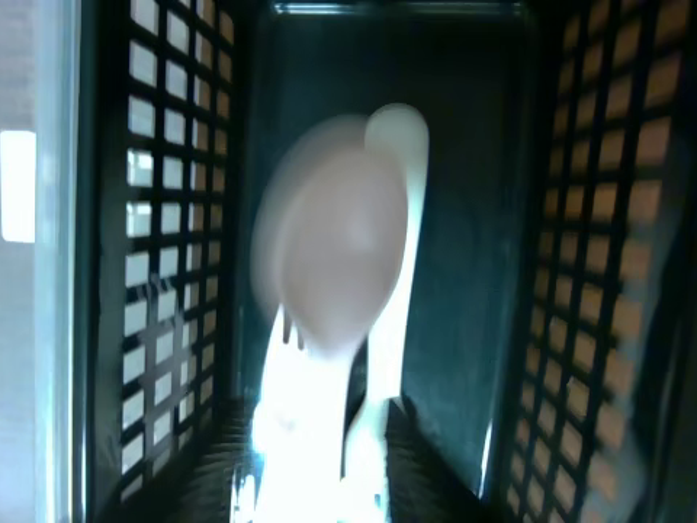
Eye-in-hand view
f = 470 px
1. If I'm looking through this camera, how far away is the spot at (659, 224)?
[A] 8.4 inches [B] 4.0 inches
B
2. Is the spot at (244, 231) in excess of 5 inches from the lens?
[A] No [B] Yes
B
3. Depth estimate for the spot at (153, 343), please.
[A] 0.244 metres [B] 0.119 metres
B
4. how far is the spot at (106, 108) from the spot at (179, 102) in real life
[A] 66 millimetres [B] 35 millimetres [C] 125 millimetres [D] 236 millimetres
B
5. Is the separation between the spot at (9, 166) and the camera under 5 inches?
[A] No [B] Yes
A
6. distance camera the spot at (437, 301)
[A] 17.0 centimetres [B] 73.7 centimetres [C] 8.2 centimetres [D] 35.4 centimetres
A
